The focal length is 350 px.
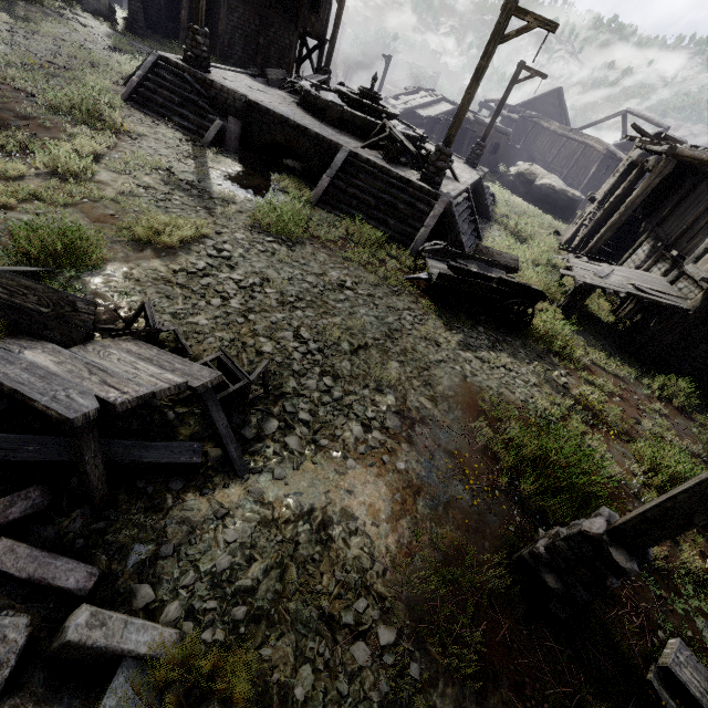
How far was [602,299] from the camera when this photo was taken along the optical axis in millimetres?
13828

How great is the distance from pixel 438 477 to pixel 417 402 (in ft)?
4.60

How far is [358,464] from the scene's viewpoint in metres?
4.79

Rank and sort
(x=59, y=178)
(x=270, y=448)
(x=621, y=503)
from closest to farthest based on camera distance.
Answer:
1. (x=270, y=448)
2. (x=621, y=503)
3. (x=59, y=178)

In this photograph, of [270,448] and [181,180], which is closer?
[270,448]

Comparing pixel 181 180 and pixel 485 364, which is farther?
pixel 181 180

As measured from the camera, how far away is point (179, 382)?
11.9 feet

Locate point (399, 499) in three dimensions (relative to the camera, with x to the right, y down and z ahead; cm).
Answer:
(60, 189, 461)

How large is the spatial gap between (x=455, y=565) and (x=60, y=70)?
19.3 m

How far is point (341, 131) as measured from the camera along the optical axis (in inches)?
557

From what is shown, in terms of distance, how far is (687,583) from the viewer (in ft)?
16.9

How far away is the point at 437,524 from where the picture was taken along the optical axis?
178 inches

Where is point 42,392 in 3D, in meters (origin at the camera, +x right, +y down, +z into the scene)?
(-2.77, 0.34, 3.15)

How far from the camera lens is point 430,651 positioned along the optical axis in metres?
3.48

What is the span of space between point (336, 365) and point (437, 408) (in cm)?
191

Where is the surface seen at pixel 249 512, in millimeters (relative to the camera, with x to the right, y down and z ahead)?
(-1139, 1730, 3857)

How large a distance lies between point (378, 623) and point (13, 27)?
24450 mm

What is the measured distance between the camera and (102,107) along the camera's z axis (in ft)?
34.7

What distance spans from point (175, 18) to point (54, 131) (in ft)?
93.2

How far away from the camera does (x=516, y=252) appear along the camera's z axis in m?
13.9

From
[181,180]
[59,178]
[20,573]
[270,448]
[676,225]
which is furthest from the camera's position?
[676,225]

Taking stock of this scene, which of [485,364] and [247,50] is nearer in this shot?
[485,364]

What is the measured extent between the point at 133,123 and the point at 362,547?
14.0 m
